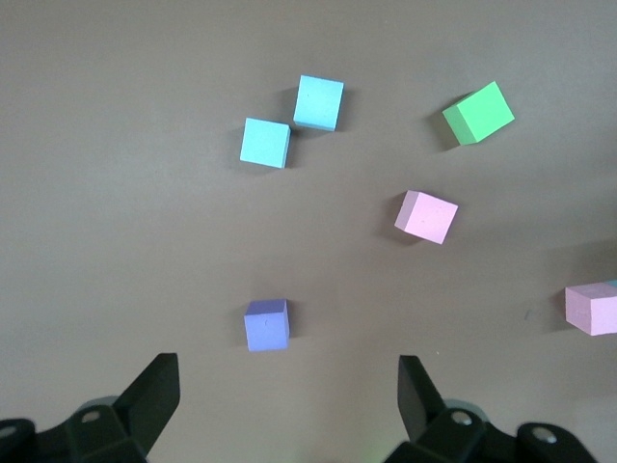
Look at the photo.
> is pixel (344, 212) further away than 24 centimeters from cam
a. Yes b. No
a
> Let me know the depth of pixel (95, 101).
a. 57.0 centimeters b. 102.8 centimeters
a
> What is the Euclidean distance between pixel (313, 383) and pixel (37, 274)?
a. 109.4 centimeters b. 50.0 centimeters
b
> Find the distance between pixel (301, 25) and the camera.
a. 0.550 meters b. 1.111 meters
a
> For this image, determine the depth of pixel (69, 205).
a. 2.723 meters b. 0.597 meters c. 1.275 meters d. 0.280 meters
b
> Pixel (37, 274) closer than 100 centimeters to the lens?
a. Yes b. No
a
